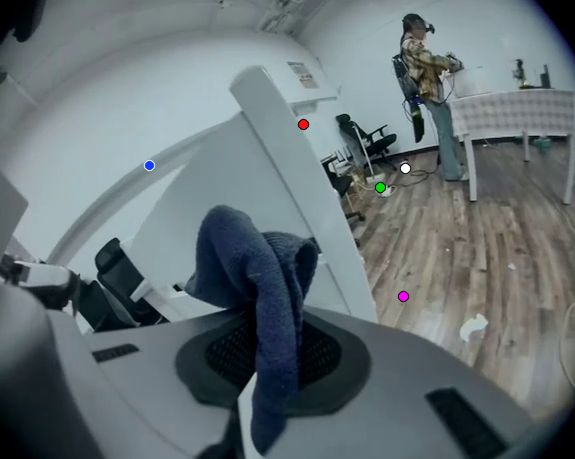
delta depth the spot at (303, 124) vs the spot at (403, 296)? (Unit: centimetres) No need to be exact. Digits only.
130
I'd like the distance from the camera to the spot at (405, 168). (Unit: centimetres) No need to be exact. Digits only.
178
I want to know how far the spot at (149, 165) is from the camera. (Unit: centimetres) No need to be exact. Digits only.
97
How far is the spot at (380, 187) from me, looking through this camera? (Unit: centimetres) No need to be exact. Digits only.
169
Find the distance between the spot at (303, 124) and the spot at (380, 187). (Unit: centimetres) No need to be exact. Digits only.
136
